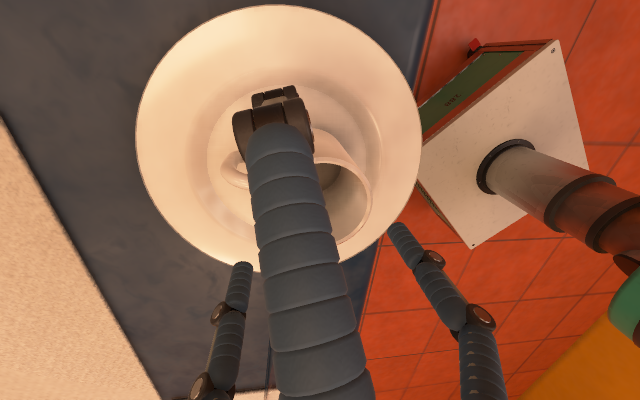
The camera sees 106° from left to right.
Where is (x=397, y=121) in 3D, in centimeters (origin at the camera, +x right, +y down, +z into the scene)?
(7.1, -7.2, 22.2)

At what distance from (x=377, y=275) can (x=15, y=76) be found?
151.7 centimetres

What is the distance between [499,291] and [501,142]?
1463 mm

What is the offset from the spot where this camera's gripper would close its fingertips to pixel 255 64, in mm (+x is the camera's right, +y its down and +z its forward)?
(-42, -112, 11)

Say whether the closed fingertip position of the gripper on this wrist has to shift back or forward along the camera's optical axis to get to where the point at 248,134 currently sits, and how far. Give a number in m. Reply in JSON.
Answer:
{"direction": "back", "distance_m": 0.119}

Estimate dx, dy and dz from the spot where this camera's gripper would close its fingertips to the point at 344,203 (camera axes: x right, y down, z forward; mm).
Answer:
(29, -5, 41)

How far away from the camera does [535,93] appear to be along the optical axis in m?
0.697

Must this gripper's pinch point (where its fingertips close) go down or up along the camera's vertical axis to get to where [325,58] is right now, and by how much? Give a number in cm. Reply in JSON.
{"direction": "up", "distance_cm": 11.8}

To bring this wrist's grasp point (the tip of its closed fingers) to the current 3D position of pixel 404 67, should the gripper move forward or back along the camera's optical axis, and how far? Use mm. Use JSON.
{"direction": "forward", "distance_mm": 41}

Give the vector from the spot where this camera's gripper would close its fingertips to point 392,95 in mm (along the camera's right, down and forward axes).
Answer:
(70, -98, 34)

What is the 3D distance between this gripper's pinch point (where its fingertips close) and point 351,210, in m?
0.042

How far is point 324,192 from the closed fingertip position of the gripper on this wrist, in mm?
79

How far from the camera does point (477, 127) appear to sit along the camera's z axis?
72.5 centimetres

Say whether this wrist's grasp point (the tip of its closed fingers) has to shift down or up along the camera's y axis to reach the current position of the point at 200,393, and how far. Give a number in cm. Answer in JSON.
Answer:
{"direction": "down", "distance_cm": 8.5}

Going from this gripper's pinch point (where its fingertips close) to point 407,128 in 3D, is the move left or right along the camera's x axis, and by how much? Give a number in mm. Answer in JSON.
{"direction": "right", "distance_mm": 88}

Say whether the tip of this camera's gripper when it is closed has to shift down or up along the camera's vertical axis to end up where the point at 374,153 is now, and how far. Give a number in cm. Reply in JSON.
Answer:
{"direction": "up", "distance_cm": 5.4}

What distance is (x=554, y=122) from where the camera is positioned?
2.467ft

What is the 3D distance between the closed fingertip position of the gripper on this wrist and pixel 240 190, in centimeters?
10.6

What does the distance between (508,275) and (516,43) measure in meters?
1.510

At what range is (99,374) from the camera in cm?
37.1
